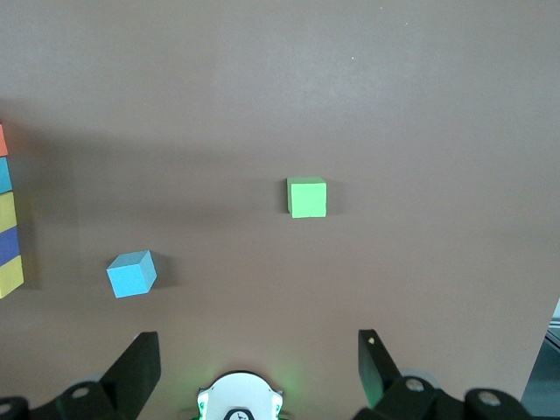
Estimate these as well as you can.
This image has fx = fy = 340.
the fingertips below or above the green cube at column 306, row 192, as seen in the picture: below
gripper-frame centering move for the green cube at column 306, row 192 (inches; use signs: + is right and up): 2, 2
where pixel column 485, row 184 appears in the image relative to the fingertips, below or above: above
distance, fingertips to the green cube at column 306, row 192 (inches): 16
